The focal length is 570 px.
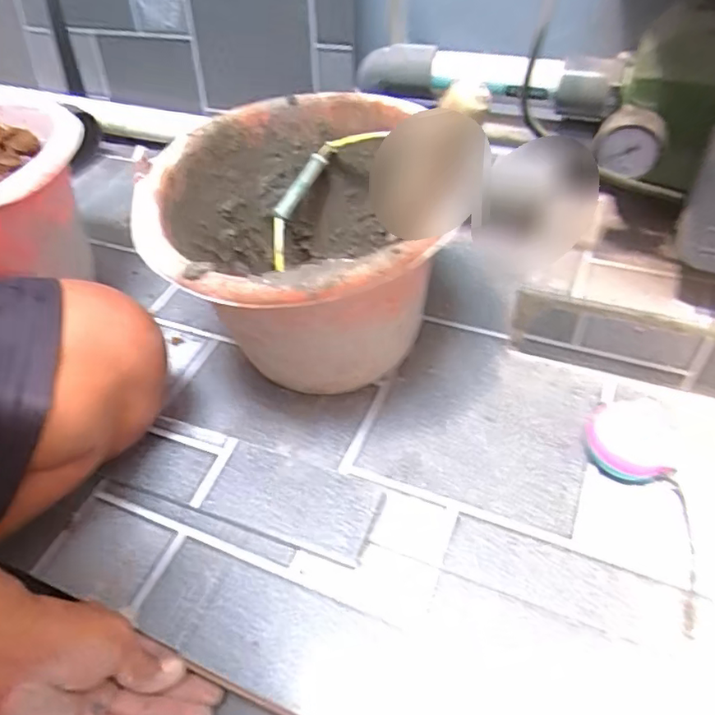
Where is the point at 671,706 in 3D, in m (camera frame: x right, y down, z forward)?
(0.206, 0.229, 0.373)

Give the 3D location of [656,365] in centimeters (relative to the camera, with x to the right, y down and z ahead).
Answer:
(27.7, 0.7, 52.6)

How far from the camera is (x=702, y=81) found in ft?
1.610

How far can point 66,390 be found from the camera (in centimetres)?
41.5

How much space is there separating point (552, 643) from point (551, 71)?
1.632 ft

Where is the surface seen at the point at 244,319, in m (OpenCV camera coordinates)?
(-0.093, -0.032, 0.469)

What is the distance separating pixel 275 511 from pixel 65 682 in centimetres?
18.1

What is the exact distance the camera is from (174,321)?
0.651m

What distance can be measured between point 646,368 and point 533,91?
0.939 feet

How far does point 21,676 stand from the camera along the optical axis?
340 millimetres

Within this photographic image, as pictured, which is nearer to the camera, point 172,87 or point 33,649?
point 33,649

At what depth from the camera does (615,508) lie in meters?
0.463

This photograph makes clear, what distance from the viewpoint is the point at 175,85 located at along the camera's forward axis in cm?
95.9

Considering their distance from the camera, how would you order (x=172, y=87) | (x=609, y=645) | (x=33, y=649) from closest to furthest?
1. (x=33, y=649)
2. (x=609, y=645)
3. (x=172, y=87)

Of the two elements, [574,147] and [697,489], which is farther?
[574,147]

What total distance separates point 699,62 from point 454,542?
1.469ft

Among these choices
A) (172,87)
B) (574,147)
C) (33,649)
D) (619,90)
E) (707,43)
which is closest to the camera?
(33,649)

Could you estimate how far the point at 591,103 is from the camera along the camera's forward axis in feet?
1.822

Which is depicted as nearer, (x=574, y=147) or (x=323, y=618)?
(x=323, y=618)

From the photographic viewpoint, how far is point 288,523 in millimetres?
468

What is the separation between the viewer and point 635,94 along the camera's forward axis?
498mm

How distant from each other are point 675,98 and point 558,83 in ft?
0.342

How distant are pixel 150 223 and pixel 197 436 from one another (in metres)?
0.198
